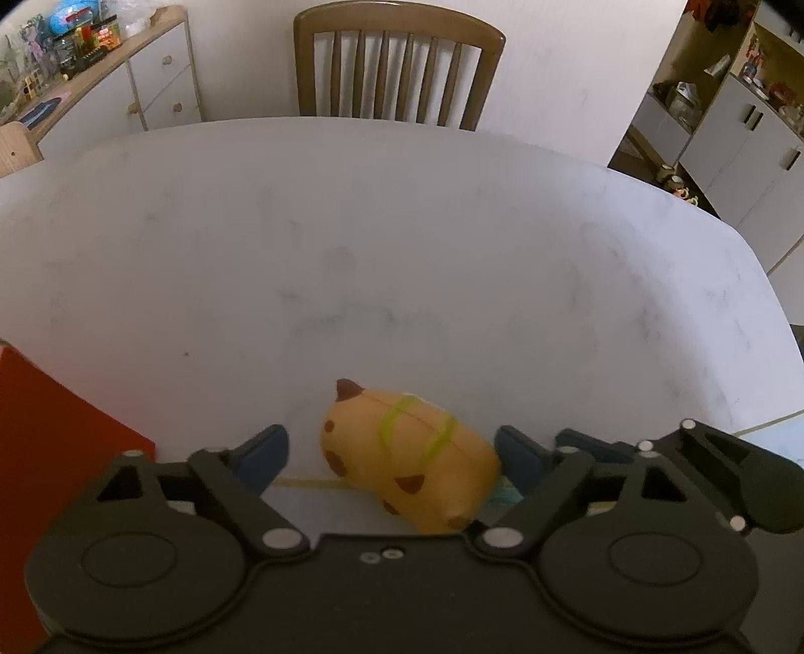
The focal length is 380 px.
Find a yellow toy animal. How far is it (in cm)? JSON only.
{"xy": [431, 471], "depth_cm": 12.6}
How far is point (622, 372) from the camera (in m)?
0.21
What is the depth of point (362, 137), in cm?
28.9
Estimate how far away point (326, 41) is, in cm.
61.4
